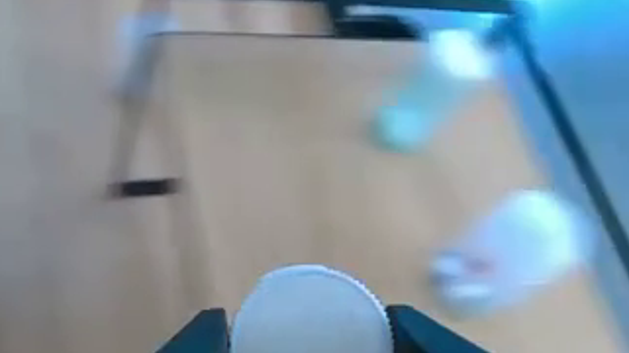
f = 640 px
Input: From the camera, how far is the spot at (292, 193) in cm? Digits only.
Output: 27.9
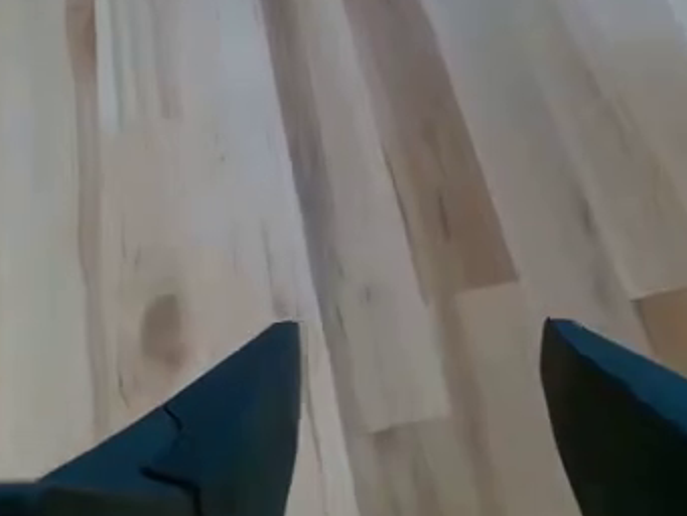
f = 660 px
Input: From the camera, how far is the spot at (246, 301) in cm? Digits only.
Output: 28.3
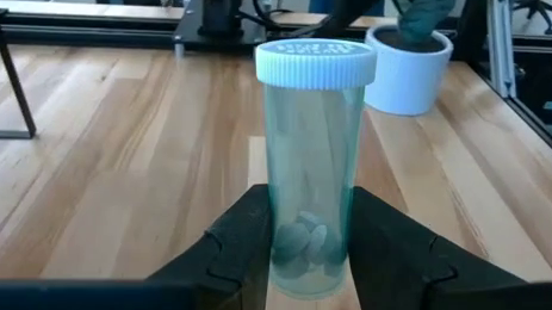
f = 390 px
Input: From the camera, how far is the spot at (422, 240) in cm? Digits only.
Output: 7.3
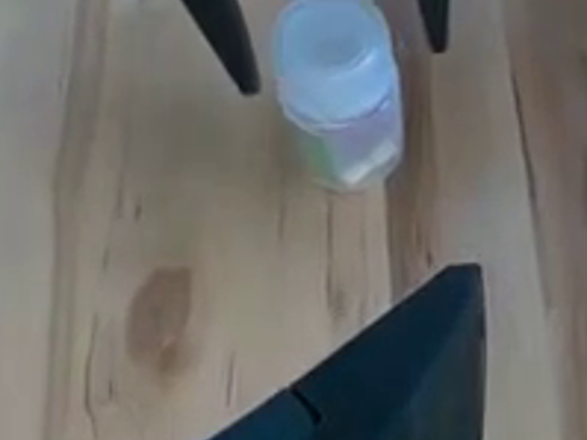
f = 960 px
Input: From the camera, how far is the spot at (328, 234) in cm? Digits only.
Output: 30.1
